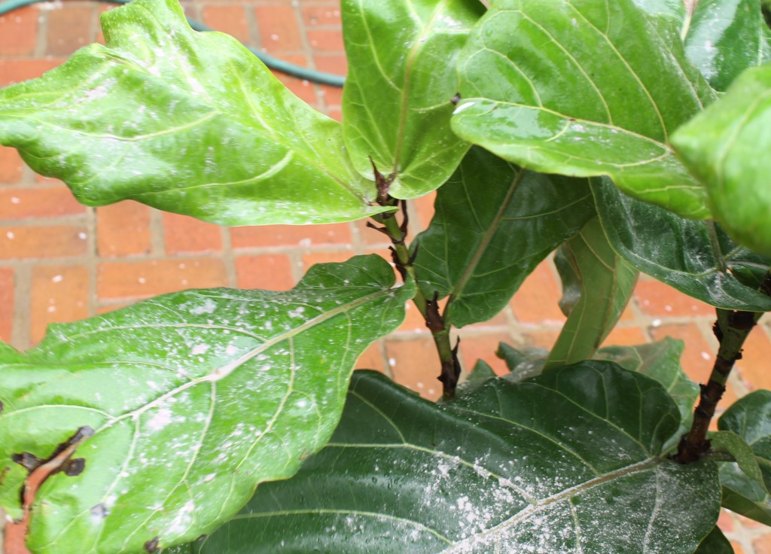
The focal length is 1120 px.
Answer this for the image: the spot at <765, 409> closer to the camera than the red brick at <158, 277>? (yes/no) Yes.
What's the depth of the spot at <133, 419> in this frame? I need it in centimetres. The range from the camera to the spot at <133, 419> is 58.0 centimetres.
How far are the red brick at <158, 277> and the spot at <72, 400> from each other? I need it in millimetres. distance from the red brick at <158, 277> to the spot at <72, 400> is roughly 1141 millimetres
